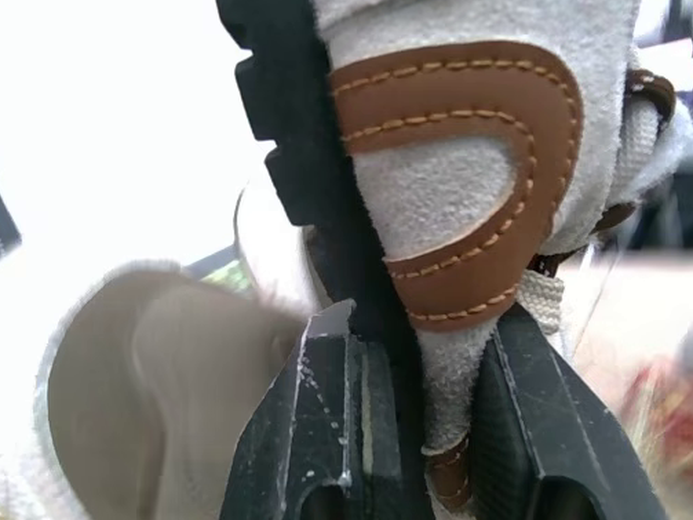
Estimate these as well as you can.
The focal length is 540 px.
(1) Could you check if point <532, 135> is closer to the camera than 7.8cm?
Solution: Yes.
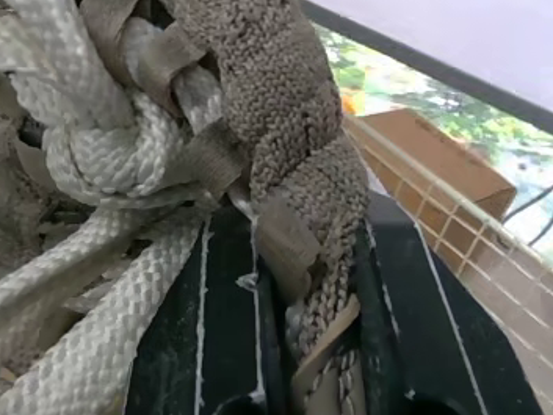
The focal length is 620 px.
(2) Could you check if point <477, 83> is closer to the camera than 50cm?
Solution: No.
